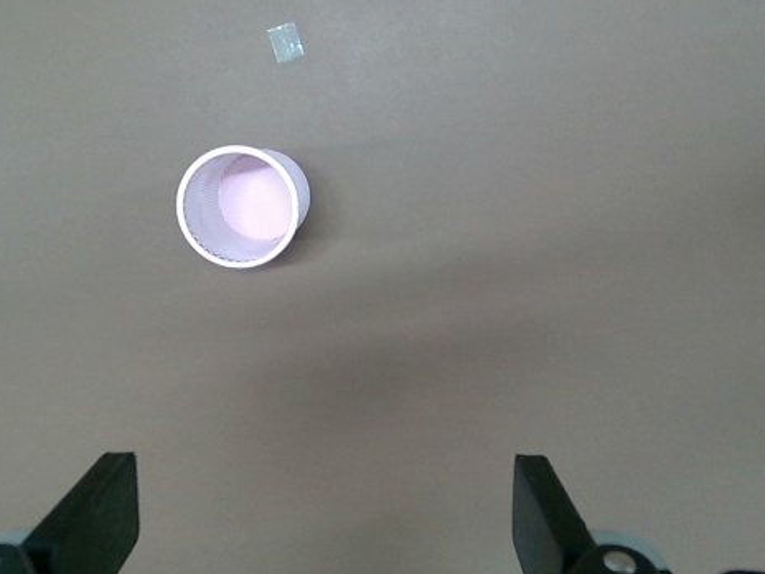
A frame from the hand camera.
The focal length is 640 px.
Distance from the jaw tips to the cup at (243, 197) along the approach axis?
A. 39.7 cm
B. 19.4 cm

A.

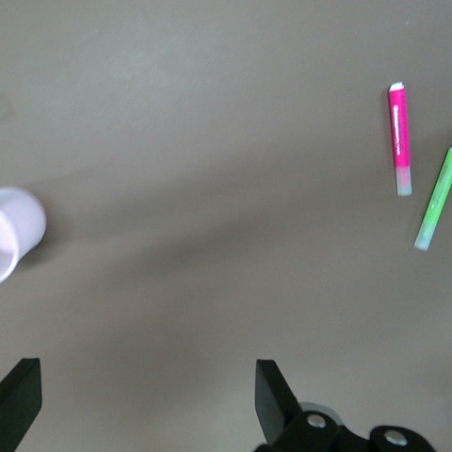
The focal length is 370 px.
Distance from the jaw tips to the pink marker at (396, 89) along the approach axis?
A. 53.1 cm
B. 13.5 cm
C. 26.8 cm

C.

